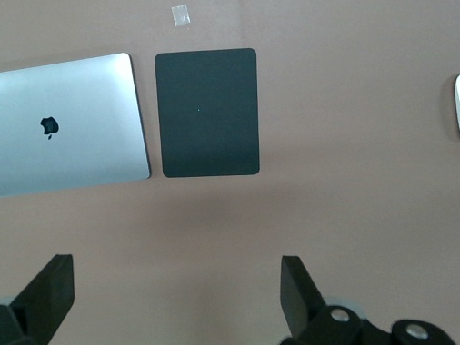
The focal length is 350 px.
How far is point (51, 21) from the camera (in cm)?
57.1
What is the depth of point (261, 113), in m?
0.57
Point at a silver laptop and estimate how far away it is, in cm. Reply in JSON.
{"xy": [50, 127], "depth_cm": 59.2}
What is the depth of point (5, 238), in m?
0.64
